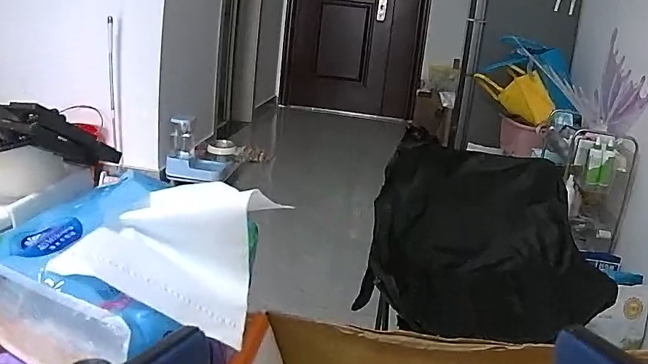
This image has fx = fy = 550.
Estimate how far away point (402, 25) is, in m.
4.41
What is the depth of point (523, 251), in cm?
135.2
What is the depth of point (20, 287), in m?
0.20
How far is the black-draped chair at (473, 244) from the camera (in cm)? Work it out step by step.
Actual span ≈ 56.0 cm
Edge pixels: (373, 220), (608, 276)
Span in pixels = √((608 - 373)² + (276 - 220)²) = 242 px
Distance = focal length × actual span / span in pixels = 550 × 56.0 / 242 = 127.3 cm
